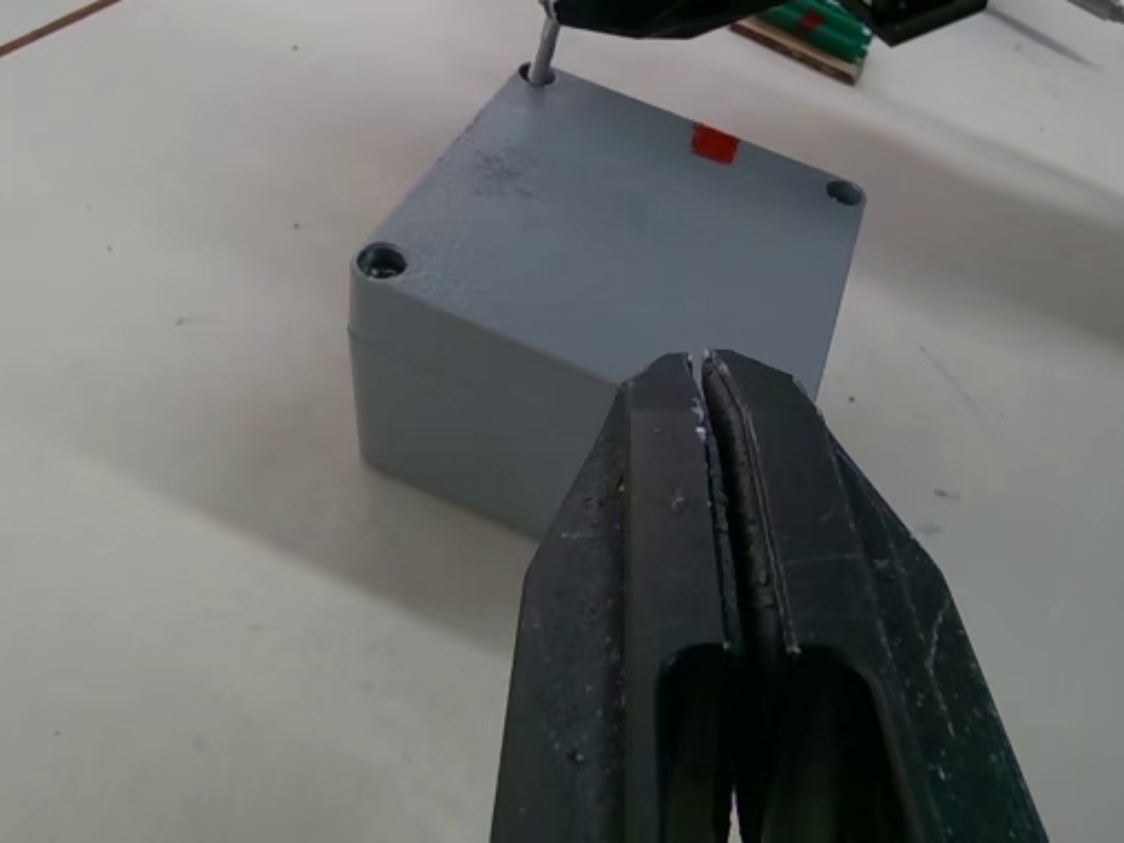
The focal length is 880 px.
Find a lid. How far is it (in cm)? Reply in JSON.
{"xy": [602, 202], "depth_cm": 15.5}
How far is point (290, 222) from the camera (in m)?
0.217
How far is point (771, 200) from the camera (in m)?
0.162
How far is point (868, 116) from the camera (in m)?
0.301
